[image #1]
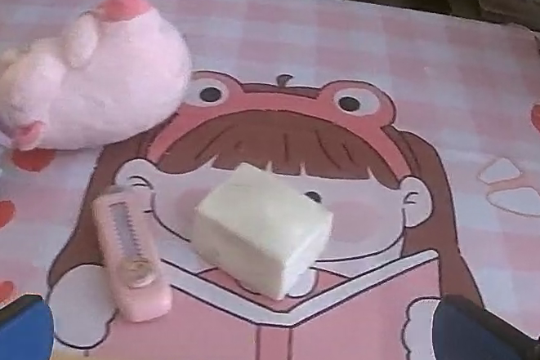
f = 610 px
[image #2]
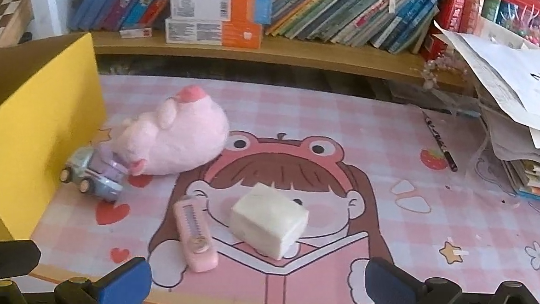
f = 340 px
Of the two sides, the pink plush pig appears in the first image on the left.
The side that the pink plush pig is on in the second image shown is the left.
